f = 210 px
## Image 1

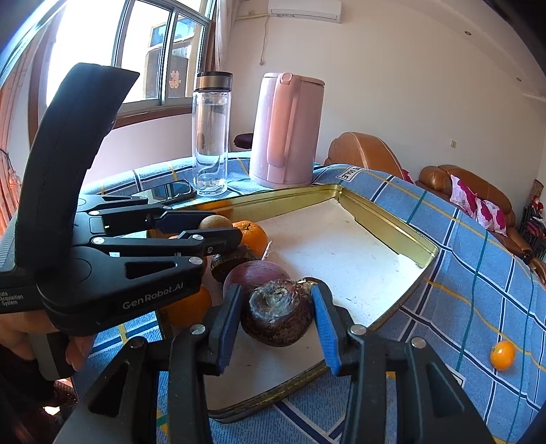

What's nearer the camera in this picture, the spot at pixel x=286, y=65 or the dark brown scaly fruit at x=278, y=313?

the dark brown scaly fruit at x=278, y=313

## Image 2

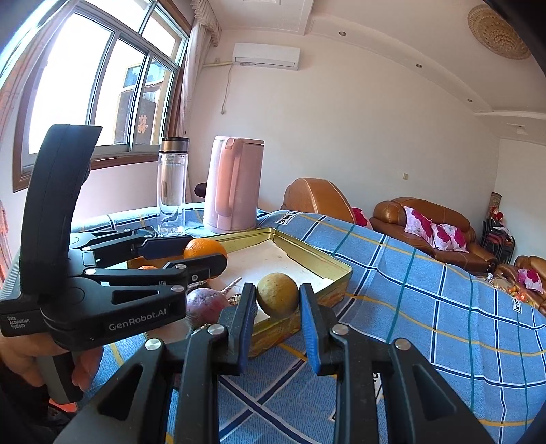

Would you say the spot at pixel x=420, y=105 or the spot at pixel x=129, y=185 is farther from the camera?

the spot at pixel x=420, y=105

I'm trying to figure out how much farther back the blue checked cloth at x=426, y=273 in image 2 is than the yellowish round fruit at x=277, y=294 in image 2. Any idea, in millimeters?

approx. 217mm

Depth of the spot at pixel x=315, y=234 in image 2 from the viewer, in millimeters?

approx. 463mm

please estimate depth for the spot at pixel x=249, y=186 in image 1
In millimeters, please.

approx. 392mm

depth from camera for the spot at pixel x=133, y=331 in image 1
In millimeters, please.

approx. 134mm

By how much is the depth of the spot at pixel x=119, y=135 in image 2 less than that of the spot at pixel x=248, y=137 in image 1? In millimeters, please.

770mm

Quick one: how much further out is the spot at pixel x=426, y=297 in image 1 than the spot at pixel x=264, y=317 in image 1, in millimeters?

approx. 97mm

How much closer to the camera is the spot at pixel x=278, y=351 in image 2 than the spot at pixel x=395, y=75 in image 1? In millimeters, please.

1363mm

